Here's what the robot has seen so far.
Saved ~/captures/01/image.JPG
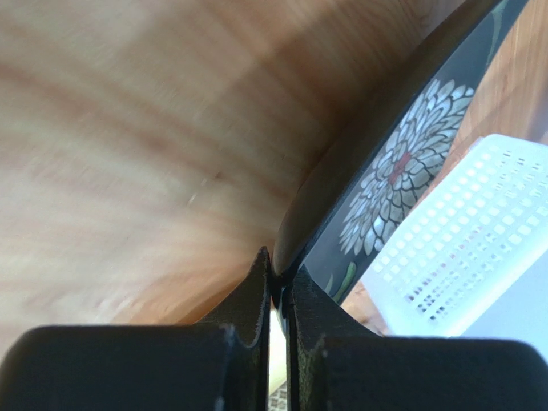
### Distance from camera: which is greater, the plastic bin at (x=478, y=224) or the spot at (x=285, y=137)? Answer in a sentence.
The plastic bin at (x=478, y=224) is the more distant one.

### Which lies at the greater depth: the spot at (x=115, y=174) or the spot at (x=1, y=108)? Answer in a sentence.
It's the spot at (x=115, y=174).

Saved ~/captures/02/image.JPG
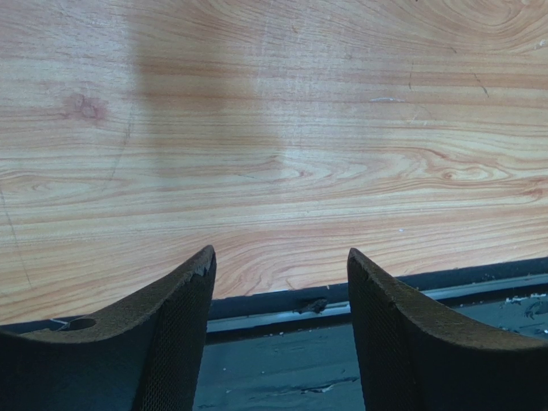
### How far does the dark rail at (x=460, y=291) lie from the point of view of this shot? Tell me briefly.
Approximately 27.6 cm.

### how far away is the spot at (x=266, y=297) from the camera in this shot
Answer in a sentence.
The spot at (x=266, y=297) sits about 23.1 cm away.

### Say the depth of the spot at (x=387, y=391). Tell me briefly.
Approximately 9.0 cm.

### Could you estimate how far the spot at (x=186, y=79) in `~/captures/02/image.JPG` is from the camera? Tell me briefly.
Close to 15.4 cm.

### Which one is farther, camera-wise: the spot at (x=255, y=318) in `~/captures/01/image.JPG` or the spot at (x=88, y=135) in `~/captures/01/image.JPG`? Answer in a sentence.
The spot at (x=88, y=135) in `~/captures/01/image.JPG` is further away.

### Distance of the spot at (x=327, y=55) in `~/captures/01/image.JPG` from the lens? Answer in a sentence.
It's roughly 16.4 cm from the lens.

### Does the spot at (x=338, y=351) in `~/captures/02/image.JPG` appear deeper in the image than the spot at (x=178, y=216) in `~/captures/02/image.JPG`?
yes

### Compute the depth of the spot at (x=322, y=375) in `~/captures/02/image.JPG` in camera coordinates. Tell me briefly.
Estimated at 27.9 cm.

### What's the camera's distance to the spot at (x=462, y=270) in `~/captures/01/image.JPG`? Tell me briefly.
Approximately 30.2 cm.

